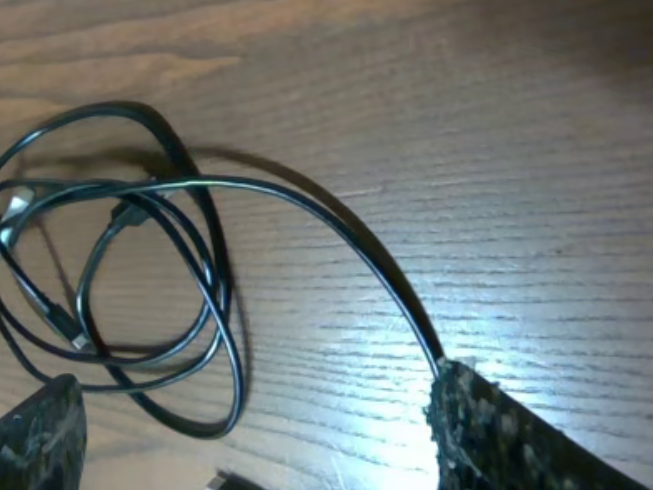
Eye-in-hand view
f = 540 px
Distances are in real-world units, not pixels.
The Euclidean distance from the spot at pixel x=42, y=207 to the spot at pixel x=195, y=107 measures 11.0 cm.
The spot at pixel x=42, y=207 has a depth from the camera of 26.6 cm.
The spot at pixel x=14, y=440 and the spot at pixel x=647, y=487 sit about 18.9 cm from each other.
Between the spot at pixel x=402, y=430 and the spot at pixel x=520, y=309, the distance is 6.7 cm.
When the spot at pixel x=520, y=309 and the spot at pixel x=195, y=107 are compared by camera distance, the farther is the spot at pixel x=195, y=107.
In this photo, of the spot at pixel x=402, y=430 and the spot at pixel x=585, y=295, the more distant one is the spot at pixel x=402, y=430.
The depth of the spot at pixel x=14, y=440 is 7.2 cm.
